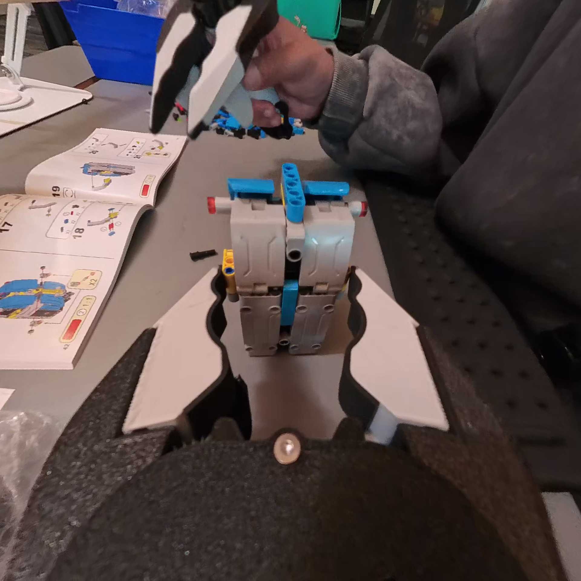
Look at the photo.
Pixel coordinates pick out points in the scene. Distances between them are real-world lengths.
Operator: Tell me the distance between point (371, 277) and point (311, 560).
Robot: 9.2 in.
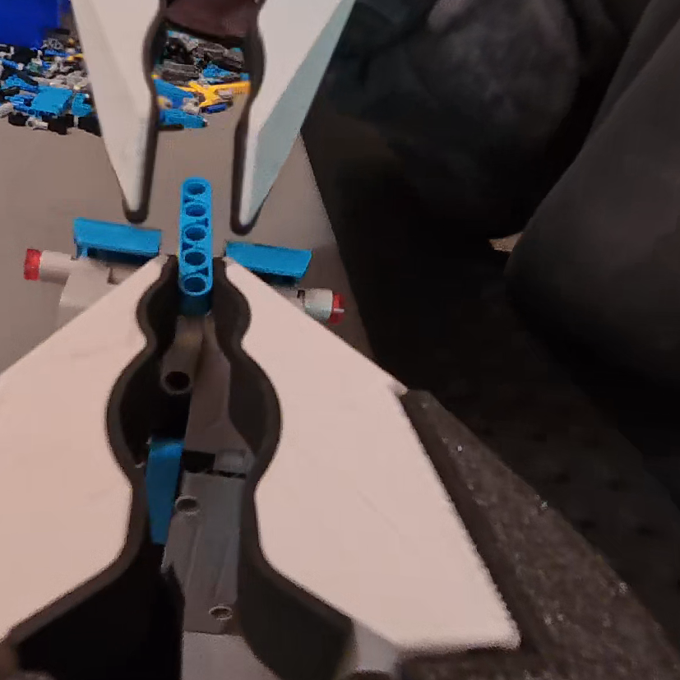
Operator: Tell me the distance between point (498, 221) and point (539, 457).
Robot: 6.5 in.
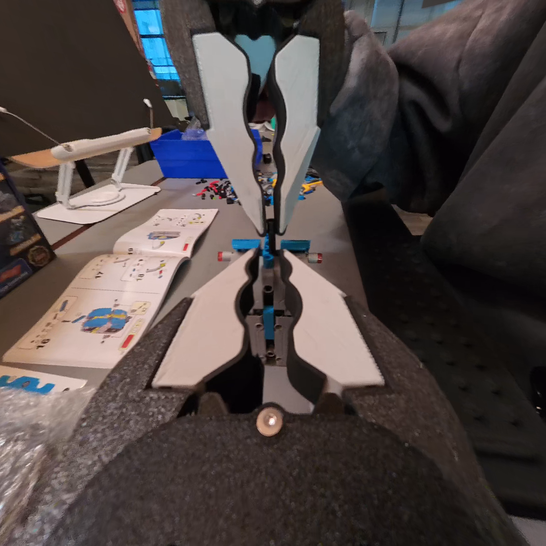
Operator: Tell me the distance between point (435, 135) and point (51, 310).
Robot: 19.9 in.
